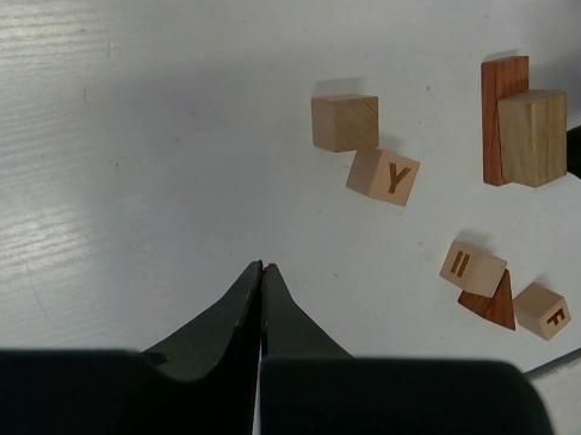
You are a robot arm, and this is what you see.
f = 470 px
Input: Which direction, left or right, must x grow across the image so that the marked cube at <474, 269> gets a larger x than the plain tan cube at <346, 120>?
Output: right
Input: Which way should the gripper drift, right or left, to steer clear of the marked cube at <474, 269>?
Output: left
